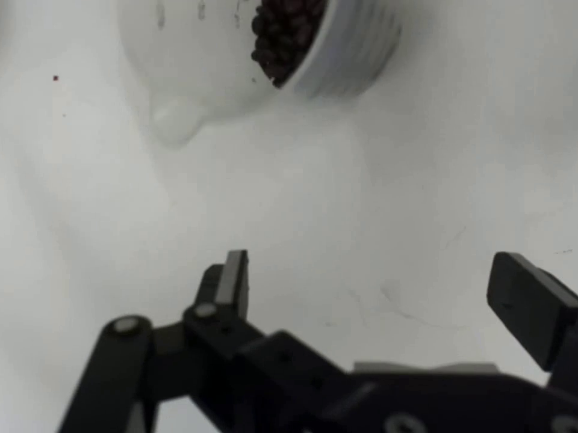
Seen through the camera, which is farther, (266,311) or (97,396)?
(266,311)

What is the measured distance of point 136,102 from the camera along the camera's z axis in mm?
228

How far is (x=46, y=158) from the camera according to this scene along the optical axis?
0.242m

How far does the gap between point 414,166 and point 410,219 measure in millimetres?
28

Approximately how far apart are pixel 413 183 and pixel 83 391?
0.596 ft

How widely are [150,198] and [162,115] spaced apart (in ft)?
0.151

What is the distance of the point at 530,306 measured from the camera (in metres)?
0.137

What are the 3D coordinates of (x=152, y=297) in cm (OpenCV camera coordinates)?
(-8.2, 4.9, 26.3)

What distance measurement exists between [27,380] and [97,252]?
11.2 centimetres

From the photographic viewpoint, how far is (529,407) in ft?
0.259

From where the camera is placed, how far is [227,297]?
126mm

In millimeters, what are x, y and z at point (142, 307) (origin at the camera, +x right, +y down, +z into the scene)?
(-88, 55, 265)

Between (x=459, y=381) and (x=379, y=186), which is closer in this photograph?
(x=459, y=381)

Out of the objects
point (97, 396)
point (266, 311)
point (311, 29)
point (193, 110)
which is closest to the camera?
point (97, 396)

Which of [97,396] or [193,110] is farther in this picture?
[193,110]

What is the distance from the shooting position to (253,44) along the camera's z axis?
213 mm

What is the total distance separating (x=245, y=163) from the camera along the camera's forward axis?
23.2 cm

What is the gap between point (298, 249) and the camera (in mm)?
244

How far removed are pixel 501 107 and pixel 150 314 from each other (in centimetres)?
22.2

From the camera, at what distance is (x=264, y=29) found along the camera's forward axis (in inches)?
7.86

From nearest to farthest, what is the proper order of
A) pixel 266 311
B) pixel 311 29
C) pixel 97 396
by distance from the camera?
pixel 97 396
pixel 311 29
pixel 266 311

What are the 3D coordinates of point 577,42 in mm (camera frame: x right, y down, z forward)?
(129, -78, 200)

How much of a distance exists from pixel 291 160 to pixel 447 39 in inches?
3.64
